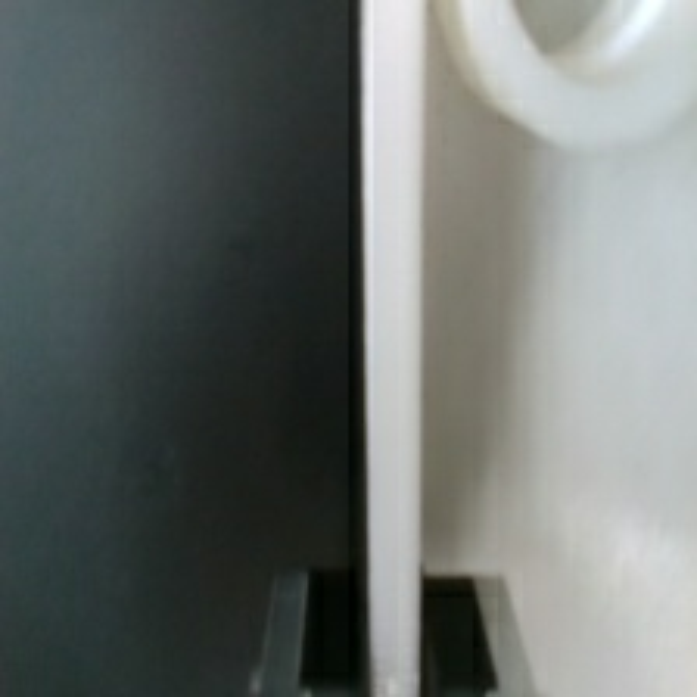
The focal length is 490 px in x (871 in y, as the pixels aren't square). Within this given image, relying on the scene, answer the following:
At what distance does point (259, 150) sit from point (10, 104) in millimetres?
45

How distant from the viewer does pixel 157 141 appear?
0.087 metres

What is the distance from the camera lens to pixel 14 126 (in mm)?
88

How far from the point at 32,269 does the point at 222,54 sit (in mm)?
43

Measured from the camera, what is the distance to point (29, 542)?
0.332 feet

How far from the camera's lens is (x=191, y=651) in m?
0.103

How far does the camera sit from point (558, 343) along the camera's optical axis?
0.078 metres

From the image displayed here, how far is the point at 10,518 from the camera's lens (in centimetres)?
10.1

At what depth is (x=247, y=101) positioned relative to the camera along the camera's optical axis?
3.34 inches

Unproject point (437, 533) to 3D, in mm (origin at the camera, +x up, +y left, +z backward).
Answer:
(-18, -14, -82)

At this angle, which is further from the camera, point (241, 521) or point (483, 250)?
point (241, 521)

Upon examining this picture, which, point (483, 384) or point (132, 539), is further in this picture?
point (132, 539)

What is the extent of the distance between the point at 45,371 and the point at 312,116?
0.059 meters

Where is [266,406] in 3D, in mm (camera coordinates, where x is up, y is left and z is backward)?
(-7, 17, -94)

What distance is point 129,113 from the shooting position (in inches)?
3.40

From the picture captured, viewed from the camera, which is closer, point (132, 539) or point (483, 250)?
point (483, 250)

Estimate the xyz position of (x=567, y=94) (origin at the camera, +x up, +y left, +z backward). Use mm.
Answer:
(18, -28, -65)

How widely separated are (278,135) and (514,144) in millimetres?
39

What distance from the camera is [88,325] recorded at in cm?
9.3

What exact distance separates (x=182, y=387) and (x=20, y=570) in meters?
0.044

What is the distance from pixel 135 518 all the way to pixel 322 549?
0.038 m
